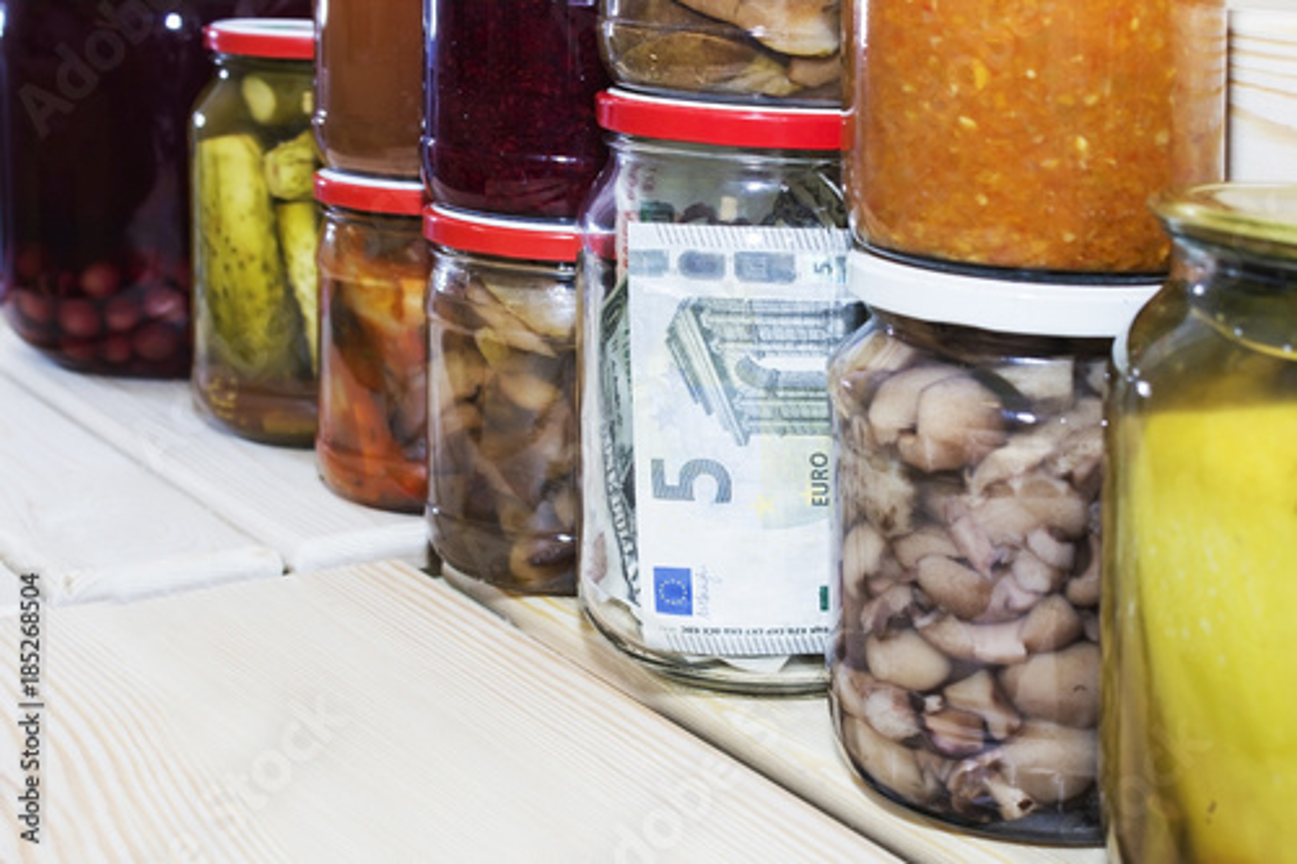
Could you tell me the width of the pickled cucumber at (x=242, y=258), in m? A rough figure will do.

0.03 metres

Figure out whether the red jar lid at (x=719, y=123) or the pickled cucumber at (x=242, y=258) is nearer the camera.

the red jar lid

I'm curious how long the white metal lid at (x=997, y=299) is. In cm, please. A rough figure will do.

7 centimetres

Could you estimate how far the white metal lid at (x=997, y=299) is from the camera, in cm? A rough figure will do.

69 centimetres

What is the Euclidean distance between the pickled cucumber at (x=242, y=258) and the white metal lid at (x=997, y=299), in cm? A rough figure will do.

47 centimetres

